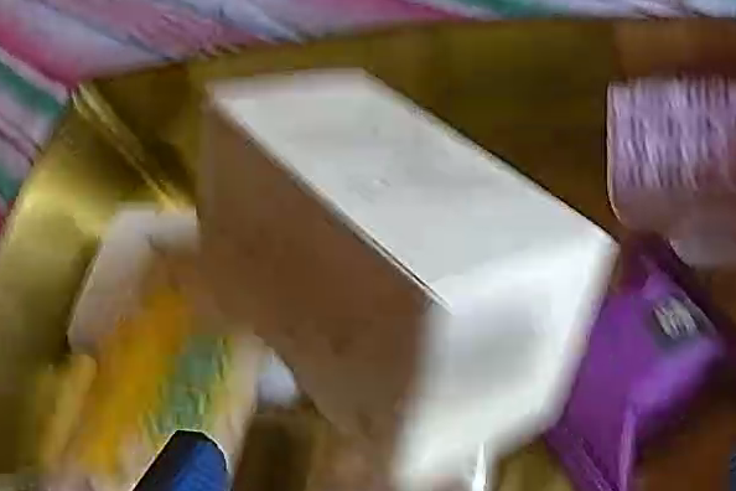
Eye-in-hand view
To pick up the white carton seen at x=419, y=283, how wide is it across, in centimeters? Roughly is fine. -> 7
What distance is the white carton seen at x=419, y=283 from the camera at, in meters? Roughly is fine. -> 0.13
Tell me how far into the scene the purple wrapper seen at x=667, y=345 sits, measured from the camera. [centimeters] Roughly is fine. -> 18
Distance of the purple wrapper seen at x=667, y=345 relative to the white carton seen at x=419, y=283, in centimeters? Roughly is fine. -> 7
